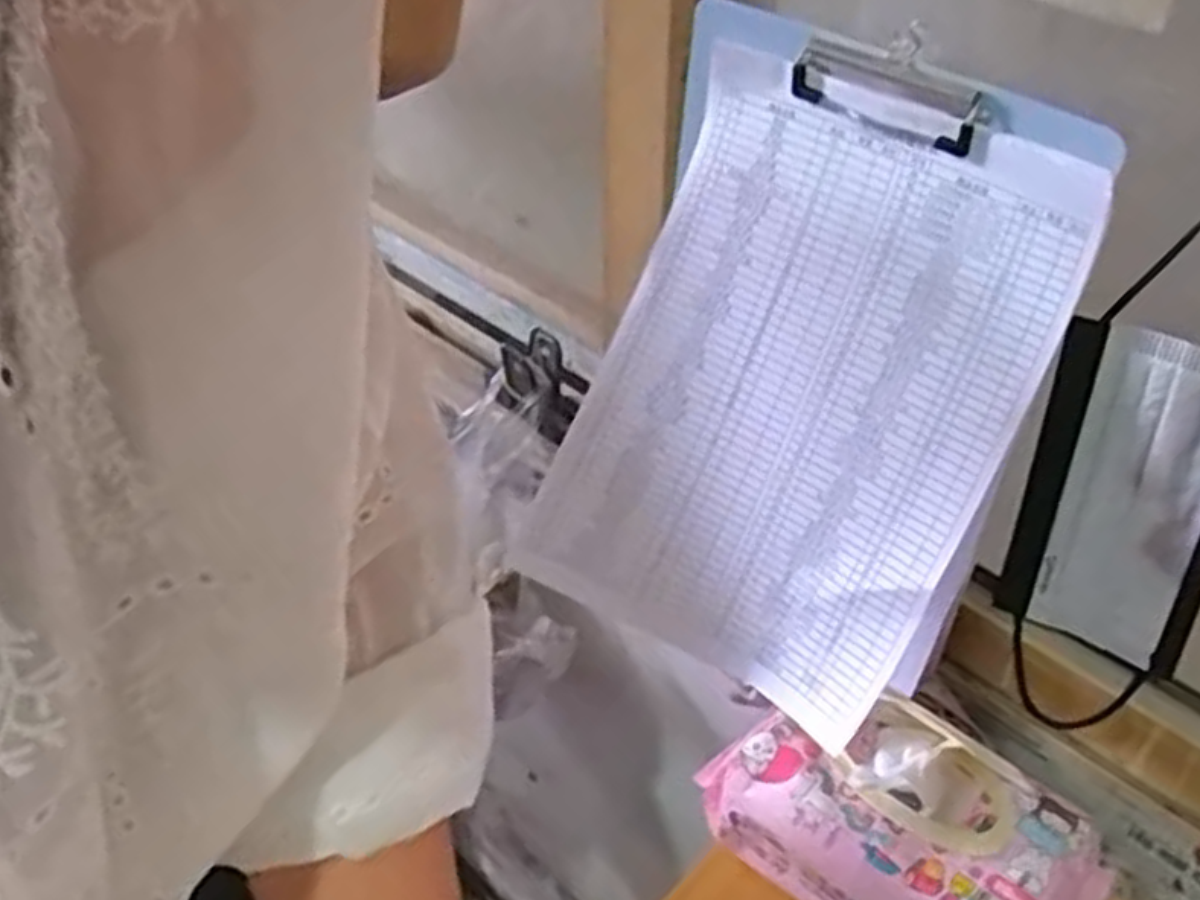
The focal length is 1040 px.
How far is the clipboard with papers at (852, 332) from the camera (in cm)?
50.9
